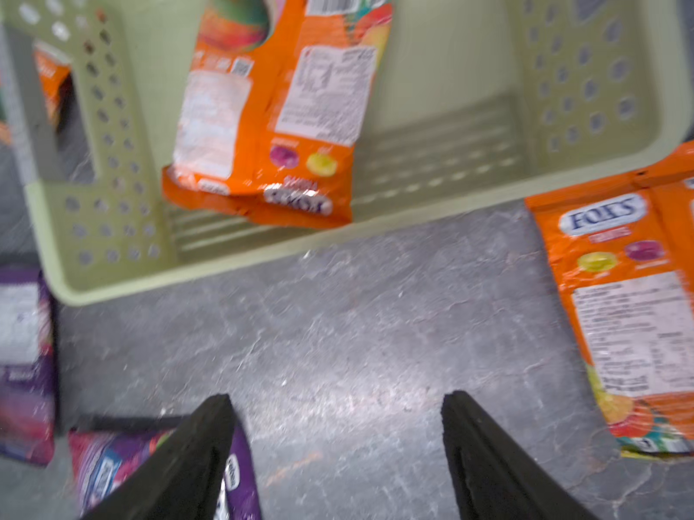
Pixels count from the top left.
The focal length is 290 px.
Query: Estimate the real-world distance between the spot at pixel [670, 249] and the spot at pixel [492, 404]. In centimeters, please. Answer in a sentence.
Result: Going straight from the spot at pixel [670, 249] to the spot at pixel [492, 404] covers 13.4 centimeters.
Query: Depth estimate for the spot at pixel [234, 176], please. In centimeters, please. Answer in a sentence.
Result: The z-distance from the camera to the spot at pixel [234, 176] is 18.3 centimeters.
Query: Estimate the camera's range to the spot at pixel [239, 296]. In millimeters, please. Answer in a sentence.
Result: In camera coordinates, the spot at pixel [239, 296] has a depth of 227 millimeters.
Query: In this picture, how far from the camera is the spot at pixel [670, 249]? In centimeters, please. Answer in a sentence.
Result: The estimated depth of the spot at pixel [670, 249] from the camera is 17.1 centimeters.
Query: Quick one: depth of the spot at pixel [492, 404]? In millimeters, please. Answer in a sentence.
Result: Relative to the camera, the spot at pixel [492, 404] sits at a depth of 210 millimeters.
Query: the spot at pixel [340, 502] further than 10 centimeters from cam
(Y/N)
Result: Y.
